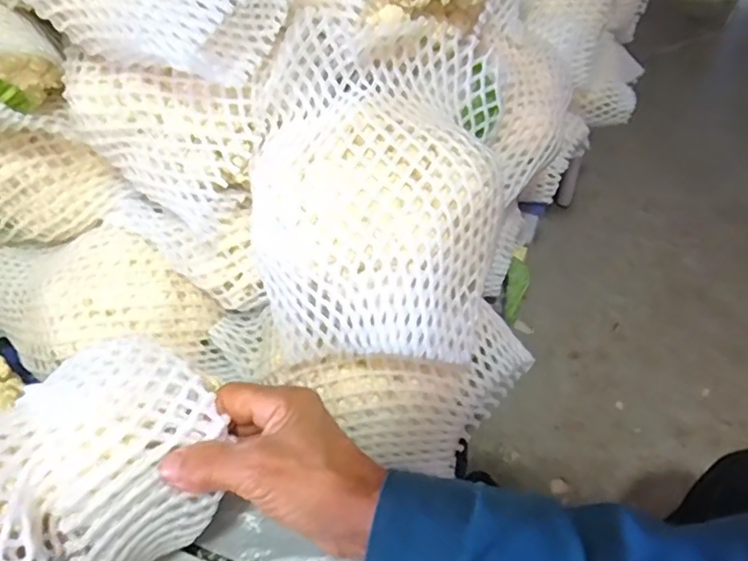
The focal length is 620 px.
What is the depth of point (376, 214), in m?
0.39
